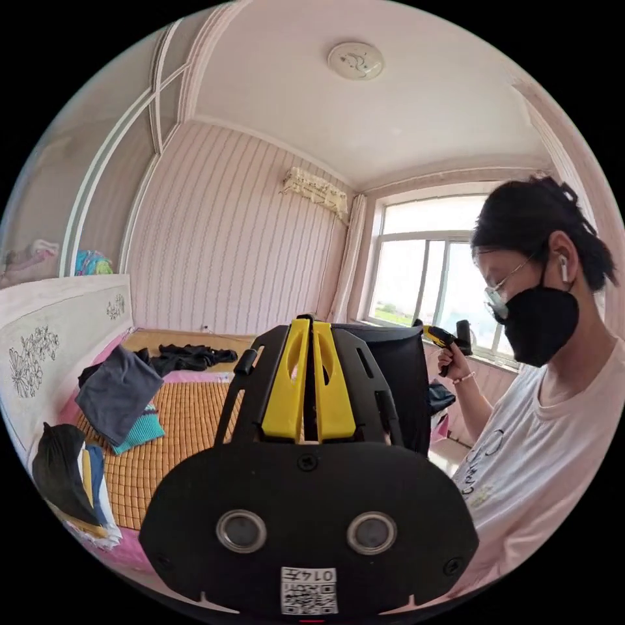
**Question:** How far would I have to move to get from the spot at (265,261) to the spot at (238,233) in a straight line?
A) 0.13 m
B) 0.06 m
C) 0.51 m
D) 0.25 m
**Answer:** C

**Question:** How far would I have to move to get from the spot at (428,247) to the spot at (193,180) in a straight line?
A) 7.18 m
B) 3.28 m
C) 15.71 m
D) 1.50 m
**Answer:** B

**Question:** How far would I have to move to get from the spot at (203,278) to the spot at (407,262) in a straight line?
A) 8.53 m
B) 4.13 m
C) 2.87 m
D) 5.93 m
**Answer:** C

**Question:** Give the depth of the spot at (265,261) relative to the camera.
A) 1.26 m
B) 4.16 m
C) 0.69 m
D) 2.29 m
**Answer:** D

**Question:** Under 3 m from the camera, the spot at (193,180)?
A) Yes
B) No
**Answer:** A

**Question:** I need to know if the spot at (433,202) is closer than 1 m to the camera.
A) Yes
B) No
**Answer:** B

